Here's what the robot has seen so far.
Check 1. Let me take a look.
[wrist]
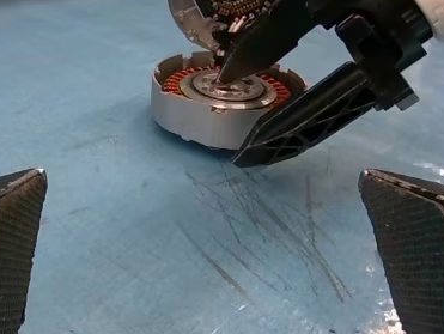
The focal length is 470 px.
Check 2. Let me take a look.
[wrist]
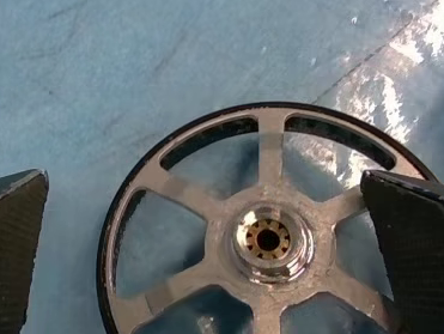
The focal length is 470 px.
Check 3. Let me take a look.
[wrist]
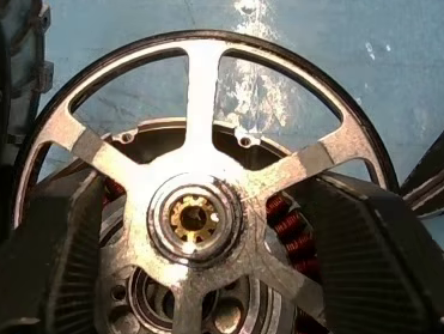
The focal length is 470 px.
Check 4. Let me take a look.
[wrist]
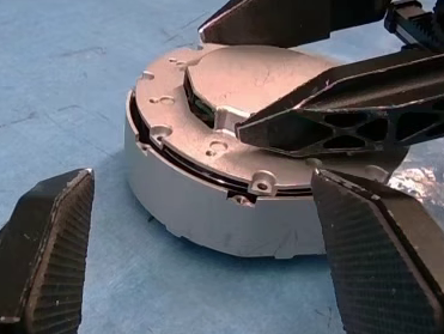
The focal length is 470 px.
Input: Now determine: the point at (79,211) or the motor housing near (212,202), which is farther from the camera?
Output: The motor housing near (212,202) is further away.
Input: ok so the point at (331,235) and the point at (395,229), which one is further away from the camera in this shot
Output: The point at (331,235) is further away.
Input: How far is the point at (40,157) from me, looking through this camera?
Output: The camera is 18.8 centimetres from the point at (40,157).
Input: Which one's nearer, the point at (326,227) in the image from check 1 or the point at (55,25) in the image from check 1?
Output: Closer: the point at (326,227) in the image from check 1
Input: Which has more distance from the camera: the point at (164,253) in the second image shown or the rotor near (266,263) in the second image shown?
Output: I think the point at (164,253) in the second image shown.
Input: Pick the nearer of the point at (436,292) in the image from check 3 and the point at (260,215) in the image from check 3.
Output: Looks like the point at (436,292) in the image from check 3.
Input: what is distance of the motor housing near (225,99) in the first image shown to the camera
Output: Approximately 26.8 centimetres.
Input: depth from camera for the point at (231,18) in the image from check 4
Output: Around 17.1 centimetres.
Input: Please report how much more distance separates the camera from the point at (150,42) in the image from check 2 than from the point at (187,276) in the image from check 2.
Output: The point at (150,42) in the image from check 2 sits 5.2 centimetres further back.
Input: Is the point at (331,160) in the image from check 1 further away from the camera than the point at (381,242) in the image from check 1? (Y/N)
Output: Y
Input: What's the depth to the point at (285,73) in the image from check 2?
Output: Somewhere near 15.8 centimetres.
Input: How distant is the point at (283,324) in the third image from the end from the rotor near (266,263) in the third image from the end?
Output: Just about 2.9 centimetres.
